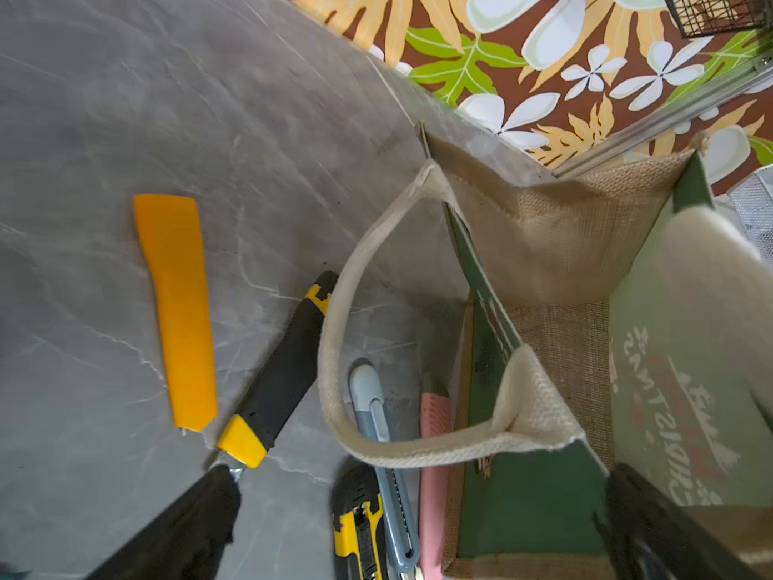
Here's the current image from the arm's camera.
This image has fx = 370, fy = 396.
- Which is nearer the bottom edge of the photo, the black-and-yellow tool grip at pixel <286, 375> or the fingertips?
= The fingertips
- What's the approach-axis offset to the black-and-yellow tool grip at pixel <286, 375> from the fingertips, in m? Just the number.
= 0.141
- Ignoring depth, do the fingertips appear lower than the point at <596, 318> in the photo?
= Yes
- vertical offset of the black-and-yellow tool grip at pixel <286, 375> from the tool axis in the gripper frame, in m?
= down: 0.088
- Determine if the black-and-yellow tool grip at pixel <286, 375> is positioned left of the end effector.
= Yes
